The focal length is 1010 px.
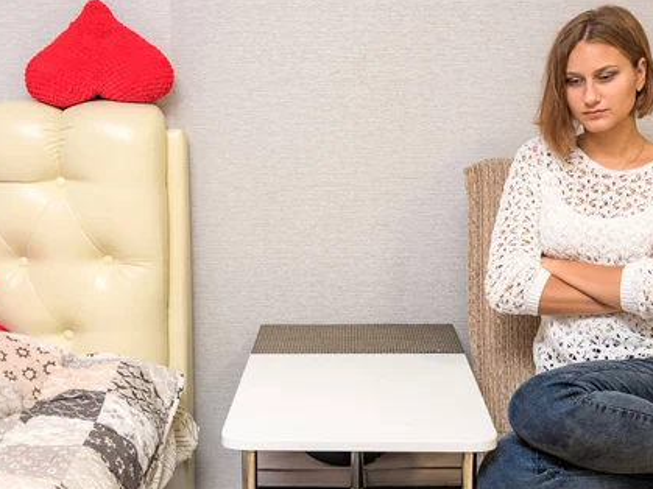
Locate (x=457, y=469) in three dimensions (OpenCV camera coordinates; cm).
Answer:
(30, 51, 226)

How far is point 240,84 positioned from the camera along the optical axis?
2263mm

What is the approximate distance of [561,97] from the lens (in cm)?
189

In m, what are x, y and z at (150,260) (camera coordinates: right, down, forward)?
(-0.38, 0.04, 2.19)

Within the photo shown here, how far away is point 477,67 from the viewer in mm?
2232

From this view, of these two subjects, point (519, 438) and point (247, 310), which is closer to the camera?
point (519, 438)

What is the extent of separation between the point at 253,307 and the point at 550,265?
771mm

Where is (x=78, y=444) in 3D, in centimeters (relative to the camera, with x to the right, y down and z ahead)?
(-40, 33, 167)

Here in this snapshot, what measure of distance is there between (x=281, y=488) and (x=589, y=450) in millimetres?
799

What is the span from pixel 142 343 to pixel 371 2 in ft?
2.95

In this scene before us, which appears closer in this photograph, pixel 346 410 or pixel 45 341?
pixel 346 410

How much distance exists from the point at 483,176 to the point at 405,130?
26 cm

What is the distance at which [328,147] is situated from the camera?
2273 millimetres

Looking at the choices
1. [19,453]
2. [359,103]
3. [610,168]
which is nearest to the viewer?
[19,453]

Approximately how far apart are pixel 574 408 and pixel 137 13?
1.30 meters

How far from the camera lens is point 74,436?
1692mm

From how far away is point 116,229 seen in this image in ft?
7.10

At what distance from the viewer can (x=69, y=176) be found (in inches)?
85.7

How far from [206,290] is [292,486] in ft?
1.59

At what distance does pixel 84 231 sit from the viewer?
7.13 ft

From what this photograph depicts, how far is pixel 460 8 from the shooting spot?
87.3 inches

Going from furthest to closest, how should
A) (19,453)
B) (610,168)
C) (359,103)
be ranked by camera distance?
(359,103) → (610,168) → (19,453)

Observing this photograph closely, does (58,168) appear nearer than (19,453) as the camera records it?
No
